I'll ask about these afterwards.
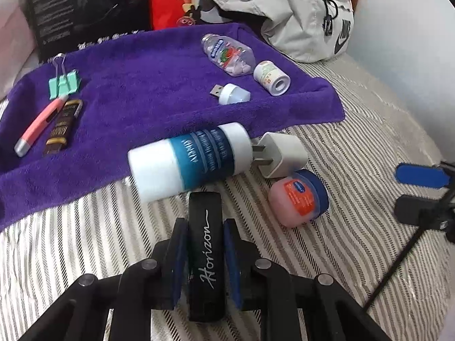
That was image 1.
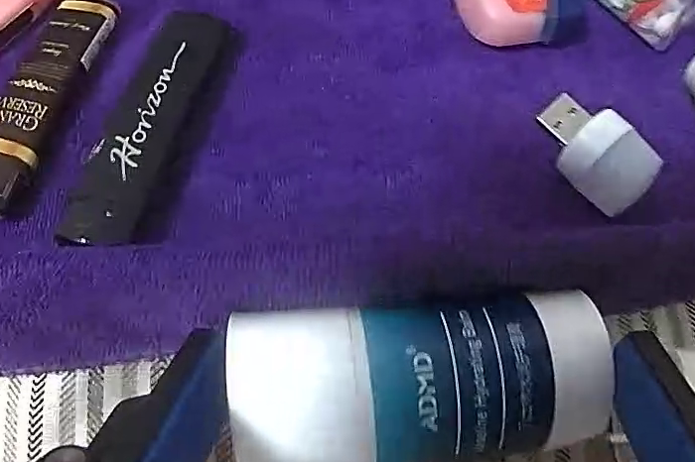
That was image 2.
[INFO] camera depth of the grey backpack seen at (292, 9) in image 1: 8.5 inches
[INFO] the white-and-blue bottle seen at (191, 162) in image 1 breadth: 1.3 inches
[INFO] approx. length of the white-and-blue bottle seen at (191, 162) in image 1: 3.0 inches
